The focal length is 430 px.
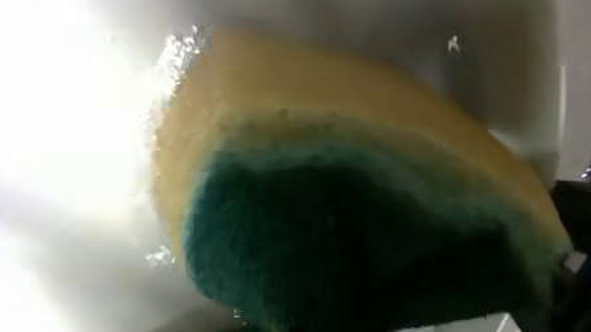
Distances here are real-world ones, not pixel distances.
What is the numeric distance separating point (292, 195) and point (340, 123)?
15 mm

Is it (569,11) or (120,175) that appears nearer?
(120,175)

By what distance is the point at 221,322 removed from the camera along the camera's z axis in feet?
0.308

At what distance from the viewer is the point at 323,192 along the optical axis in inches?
3.01

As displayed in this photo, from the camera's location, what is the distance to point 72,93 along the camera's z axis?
0.230 ft

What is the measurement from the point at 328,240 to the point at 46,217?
0.048 metres

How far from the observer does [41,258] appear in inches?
3.10

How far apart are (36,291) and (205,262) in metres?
0.030

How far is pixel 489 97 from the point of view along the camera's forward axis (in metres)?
0.106

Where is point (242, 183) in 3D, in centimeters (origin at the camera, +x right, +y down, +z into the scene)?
(-0.9, 0.3, 7.6)

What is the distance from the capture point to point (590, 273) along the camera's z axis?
96 millimetres

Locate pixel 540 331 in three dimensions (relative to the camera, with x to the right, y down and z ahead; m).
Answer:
(0.056, 0.038, 0.092)

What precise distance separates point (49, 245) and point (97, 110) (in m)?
0.026

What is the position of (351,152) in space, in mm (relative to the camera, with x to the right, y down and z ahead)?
(10, -2, 74)

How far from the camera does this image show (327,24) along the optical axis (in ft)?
0.269

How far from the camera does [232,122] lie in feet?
0.235

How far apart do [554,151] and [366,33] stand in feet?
0.262

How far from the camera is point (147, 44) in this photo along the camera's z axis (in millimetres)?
72

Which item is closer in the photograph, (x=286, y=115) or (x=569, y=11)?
(x=286, y=115)
